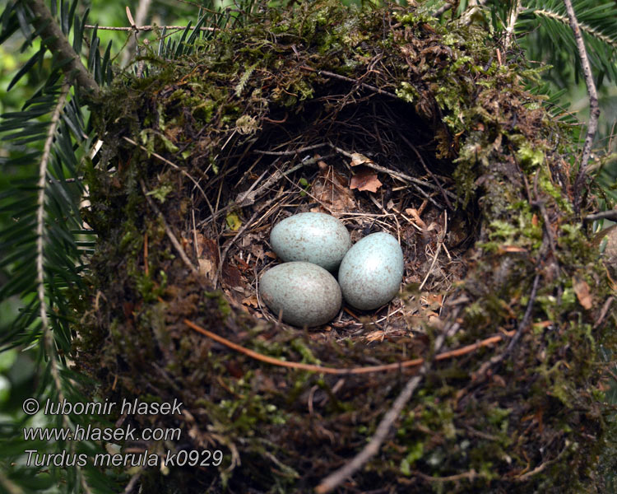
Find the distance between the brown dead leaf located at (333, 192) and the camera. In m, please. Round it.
0.26
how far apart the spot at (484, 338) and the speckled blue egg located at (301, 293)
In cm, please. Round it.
7
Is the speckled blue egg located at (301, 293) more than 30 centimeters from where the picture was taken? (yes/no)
no
